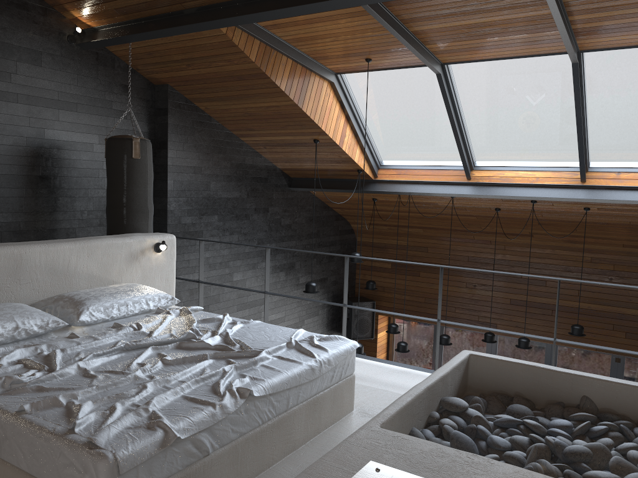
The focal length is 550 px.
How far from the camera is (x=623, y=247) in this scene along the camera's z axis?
25.6 feet

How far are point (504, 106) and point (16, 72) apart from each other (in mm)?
4870

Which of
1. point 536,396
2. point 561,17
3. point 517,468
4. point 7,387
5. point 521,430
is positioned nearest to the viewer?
point 517,468

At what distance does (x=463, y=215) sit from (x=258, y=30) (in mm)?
4324

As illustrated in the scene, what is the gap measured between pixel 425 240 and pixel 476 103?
3.66m

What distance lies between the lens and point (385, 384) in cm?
438

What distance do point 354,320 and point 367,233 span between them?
160 centimetres

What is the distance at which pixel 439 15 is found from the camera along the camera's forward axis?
463cm

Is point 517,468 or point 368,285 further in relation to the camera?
point 368,285

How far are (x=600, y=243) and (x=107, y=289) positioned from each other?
6.84 meters

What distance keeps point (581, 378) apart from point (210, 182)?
4.98 meters

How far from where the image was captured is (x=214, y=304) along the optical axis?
7.10 m

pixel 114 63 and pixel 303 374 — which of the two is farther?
pixel 114 63

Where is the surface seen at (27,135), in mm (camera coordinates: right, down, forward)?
(-2658, -934, 5031)

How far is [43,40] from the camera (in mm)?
5097

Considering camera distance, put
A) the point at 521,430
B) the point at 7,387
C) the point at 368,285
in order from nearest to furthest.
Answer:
the point at 7,387 → the point at 521,430 → the point at 368,285

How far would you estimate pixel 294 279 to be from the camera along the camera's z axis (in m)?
8.61

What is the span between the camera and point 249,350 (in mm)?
2951

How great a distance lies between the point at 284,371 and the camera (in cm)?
273

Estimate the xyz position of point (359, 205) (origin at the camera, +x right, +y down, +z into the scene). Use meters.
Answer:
(0.66, -0.53, 8.88)

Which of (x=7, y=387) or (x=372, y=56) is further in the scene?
(x=372, y=56)

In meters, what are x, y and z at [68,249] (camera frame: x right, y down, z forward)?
(-1.73, 0.08, 3.82)

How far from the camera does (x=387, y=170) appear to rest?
24.8ft
